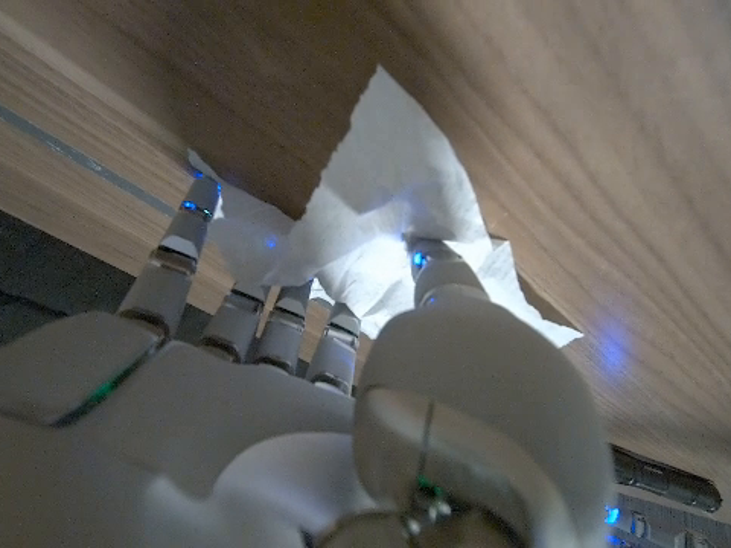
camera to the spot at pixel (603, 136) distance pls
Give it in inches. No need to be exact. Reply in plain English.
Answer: In this image, the depth of the spot at pixel (603, 136) is roughly 4in.
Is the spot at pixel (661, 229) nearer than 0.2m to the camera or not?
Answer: yes
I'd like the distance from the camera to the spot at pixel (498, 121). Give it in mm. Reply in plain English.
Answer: The camera is separated from the spot at pixel (498, 121) by 94mm.
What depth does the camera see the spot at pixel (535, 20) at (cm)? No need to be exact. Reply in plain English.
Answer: The z-distance from the camera to the spot at pixel (535, 20) is 7cm.
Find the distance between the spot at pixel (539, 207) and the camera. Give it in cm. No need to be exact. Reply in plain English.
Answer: The spot at pixel (539, 207) lies at roughly 11cm from the camera.
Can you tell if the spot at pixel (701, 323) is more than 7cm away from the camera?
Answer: yes
